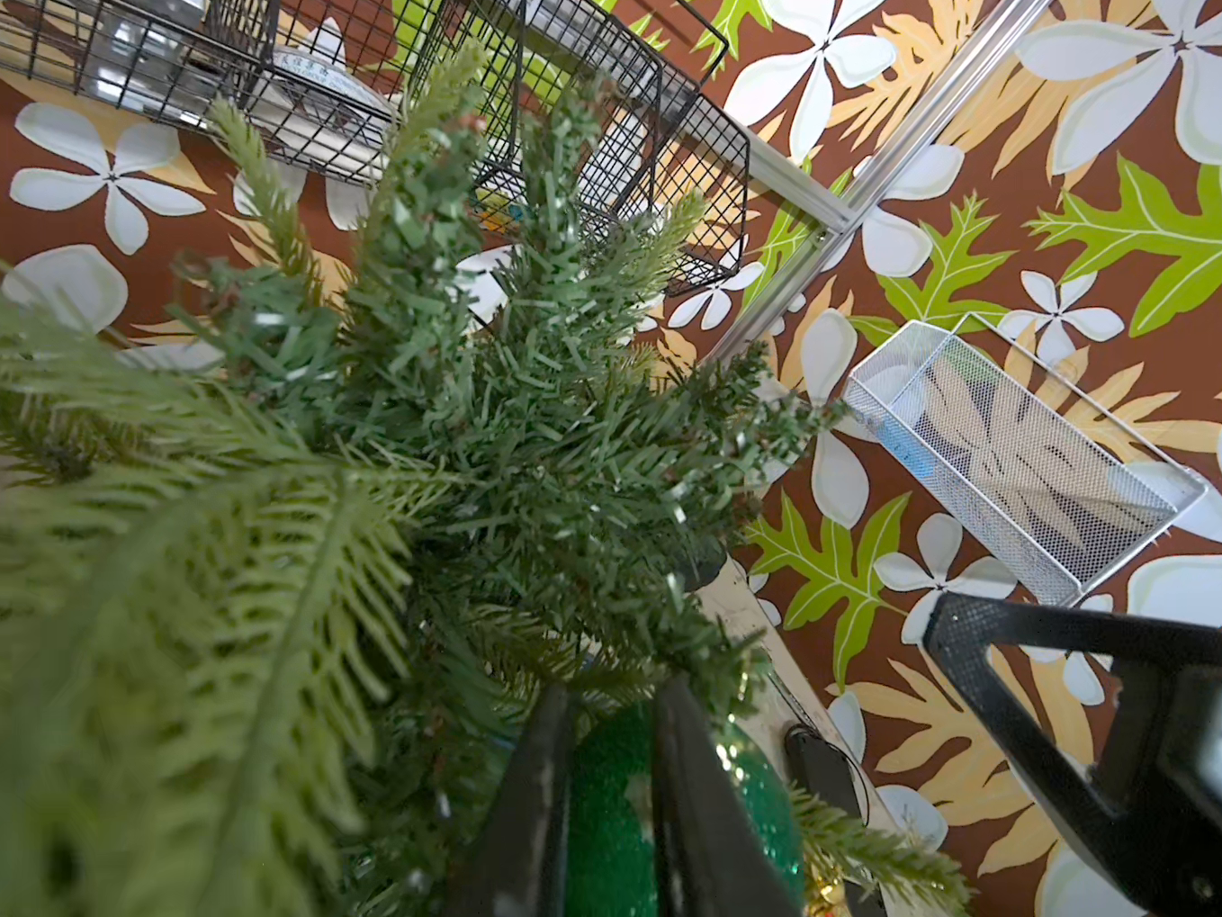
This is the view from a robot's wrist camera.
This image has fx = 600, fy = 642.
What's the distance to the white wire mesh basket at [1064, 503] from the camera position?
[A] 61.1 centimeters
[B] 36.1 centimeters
A
